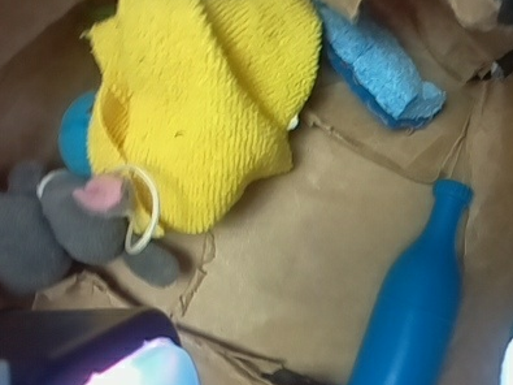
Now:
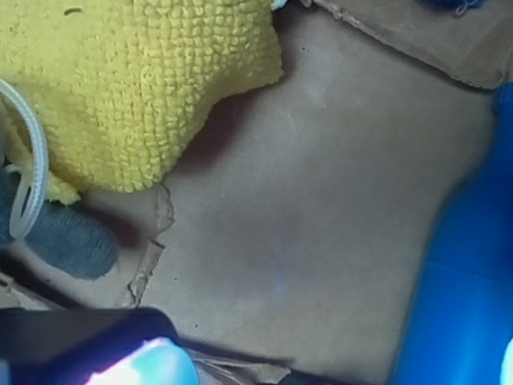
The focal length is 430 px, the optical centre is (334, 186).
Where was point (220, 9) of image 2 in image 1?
[255, 136]
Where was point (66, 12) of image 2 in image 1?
[175, 135]
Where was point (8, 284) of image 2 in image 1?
[104, 288]
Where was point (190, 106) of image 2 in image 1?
[234, 186]
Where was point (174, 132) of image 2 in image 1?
[224, 201]
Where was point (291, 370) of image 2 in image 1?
[283, 367]
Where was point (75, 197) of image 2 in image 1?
[163, 234]
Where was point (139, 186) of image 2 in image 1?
[200, 230]
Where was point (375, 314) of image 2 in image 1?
[345, 332]
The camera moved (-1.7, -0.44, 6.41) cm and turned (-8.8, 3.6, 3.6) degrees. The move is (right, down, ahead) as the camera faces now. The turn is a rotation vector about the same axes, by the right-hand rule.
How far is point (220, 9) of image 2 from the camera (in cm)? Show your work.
In image 1: (255, 136)
Lens distortion: small
Corrected for the turn = (255, 136) rotated by (8.8, -3.6, -3.6) degrees = (219, 72)
Shift in y = 72 - 9 = 63 px
Pixels from centre = 72 - 186 = -114 px
Depth = (focal length * move down - pixels from centre * move ahead) / shift = (430 * (-0.44) - (-114) * 6.41) / 63 = (-189.2 - (-730.74)) / 63 = 541.54 / 63 = 8.6 cm
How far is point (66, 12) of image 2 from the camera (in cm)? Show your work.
In image 1: (175, 135)
Lens distortion: too large to triangulate
Depth by eye: about 7.4 cm
